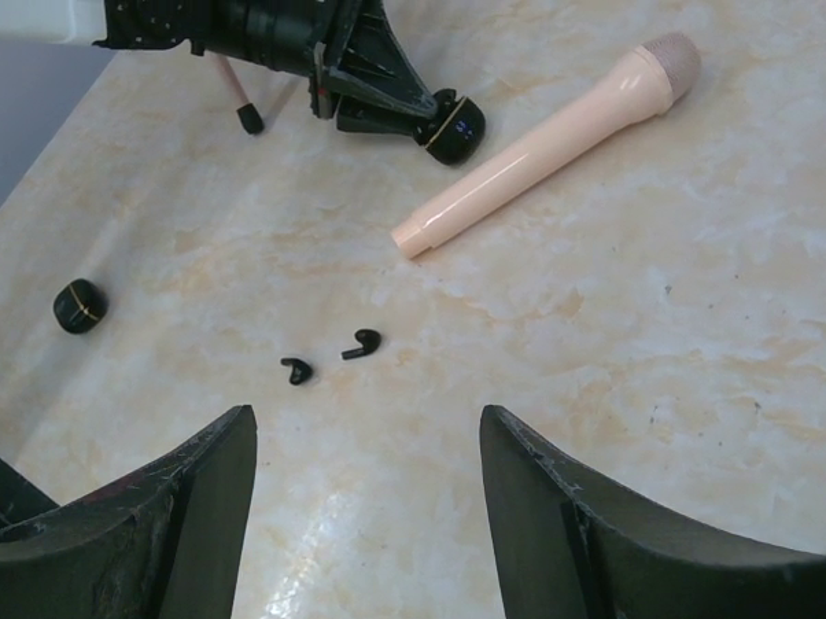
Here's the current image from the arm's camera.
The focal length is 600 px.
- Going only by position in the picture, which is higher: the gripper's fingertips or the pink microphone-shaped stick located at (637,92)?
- The pink microphone-shaped stick located at (637,92)
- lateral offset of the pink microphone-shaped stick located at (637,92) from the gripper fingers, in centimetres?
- 17.0 cm right
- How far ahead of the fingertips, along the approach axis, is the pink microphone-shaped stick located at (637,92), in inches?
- 11.3 in
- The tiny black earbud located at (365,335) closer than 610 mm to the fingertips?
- Yes
